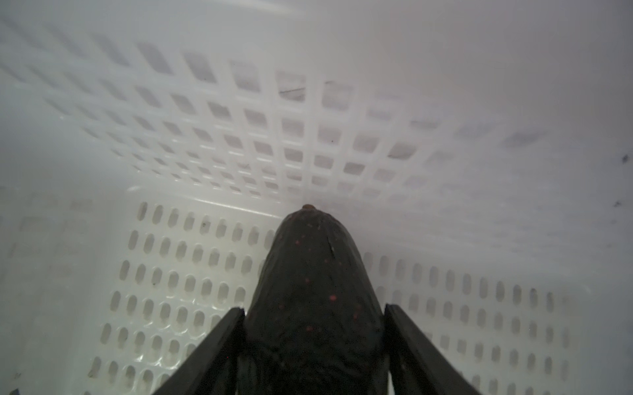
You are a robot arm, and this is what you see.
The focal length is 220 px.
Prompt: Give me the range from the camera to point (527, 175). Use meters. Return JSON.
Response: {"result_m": 0.063}

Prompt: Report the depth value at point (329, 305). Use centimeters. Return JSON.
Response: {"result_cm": 7.4}

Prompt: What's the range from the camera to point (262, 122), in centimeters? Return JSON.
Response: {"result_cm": 6.3}

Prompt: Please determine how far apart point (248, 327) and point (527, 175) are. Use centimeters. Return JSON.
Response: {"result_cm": 9.6}

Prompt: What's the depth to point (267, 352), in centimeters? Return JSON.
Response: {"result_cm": 6.8}

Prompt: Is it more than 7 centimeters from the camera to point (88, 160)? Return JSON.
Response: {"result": true}

